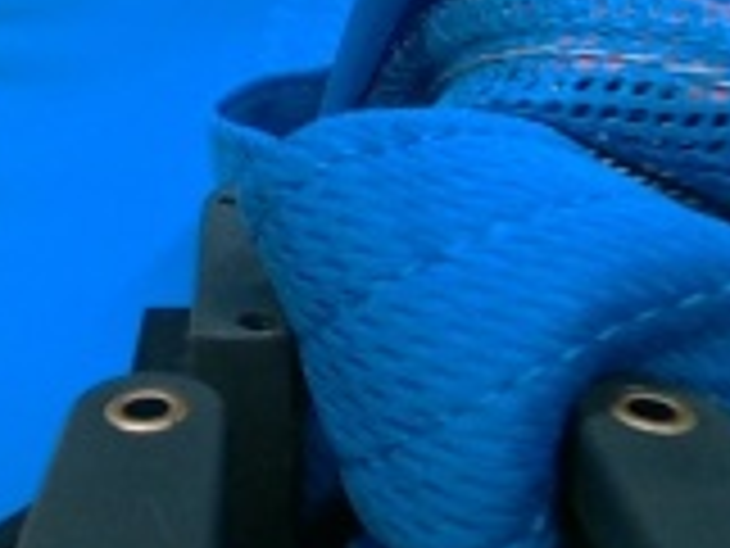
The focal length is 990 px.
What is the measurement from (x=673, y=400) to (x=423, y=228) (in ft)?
0.073

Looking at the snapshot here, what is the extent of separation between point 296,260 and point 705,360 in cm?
3.4

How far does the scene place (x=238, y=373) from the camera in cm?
8.4

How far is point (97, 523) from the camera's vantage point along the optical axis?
60 mm

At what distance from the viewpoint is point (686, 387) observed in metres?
0.084

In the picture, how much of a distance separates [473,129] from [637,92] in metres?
0.030

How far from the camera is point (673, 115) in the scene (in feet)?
0.343

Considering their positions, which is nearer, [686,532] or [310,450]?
[686,532]

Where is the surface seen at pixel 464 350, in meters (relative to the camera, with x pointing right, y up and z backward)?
(0.007, -0.006, -0.076)

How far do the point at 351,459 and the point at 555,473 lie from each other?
0.052ft

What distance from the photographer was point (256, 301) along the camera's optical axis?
0.089 metres

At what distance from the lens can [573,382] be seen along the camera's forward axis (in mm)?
77

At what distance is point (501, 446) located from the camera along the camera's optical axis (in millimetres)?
75

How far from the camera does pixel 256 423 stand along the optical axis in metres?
0.084

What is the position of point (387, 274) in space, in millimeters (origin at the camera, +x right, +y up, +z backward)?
(2, 0, -79)

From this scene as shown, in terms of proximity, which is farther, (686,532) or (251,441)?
(251,441)

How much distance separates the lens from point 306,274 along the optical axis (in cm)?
8.3

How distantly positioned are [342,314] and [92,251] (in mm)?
128

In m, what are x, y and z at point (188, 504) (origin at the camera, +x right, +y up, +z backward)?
(-0.011, -0.015, -0.063)
